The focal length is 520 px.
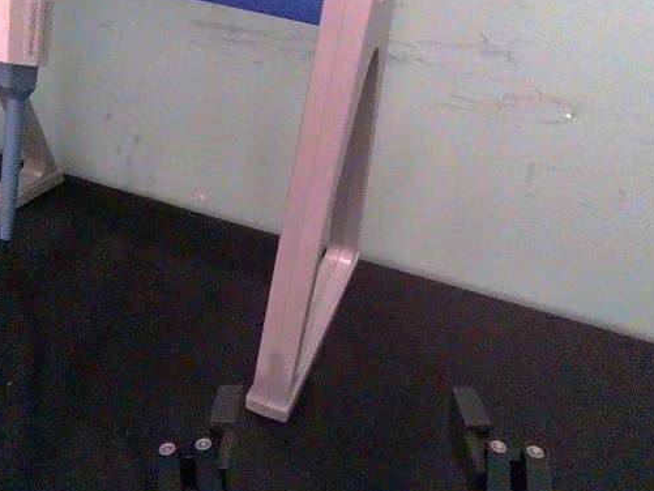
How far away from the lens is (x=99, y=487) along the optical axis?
251 millimetres

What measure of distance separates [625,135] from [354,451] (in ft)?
0.86

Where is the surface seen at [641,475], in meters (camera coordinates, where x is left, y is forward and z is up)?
(-0.184, 0.300, -0.135)

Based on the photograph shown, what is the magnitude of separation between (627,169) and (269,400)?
0.28 m

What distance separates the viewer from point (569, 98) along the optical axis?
33.1 cm

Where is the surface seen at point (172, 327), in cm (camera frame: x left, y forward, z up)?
(10.2, 33.9, -5.4)

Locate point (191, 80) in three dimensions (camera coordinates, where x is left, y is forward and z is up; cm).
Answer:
(10.6, 39.7, 12.9)

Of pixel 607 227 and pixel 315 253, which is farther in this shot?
pixel 607 227

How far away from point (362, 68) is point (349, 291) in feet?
0.67

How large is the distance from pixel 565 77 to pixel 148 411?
0.33 m

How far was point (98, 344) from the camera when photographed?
0.32 meters

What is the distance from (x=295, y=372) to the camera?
0.29 m

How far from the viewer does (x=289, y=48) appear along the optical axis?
0.36 m

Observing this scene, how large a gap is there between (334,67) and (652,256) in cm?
28.8

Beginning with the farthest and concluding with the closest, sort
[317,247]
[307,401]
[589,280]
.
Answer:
[589,280], [307,401], [317,247]

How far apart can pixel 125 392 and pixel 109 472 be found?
0.158 feet

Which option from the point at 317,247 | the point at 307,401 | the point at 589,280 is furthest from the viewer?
the point at 589,280

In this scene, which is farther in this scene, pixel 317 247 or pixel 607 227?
pixel 607 227

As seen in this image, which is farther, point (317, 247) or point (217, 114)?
point (217, 114)

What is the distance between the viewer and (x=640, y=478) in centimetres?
29.8

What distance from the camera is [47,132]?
0.46 m

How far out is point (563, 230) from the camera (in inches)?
14.86

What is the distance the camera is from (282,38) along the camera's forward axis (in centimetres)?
36.3
